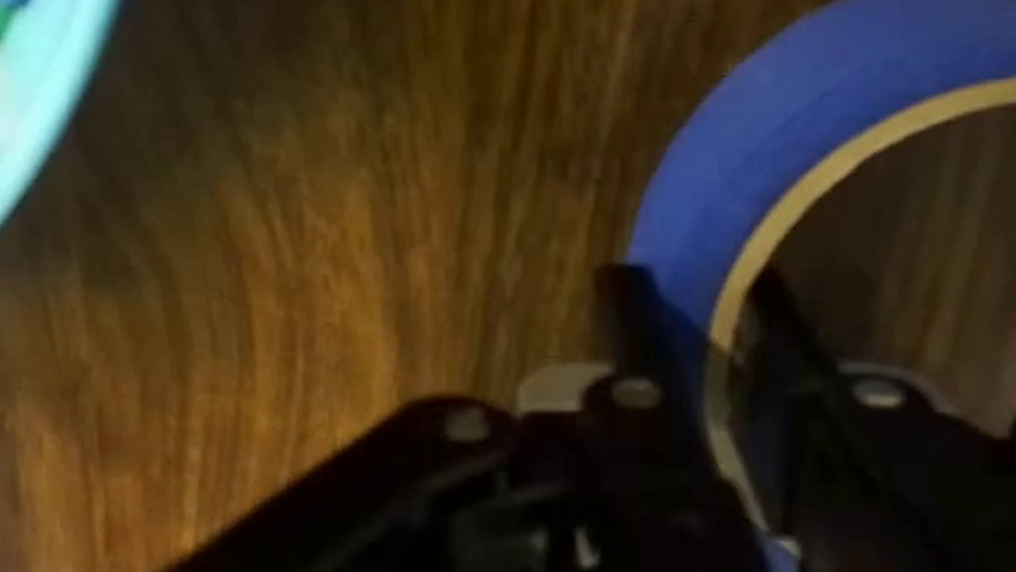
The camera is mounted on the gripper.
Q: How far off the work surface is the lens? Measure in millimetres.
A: 176
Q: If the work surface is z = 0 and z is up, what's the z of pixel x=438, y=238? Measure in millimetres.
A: 0
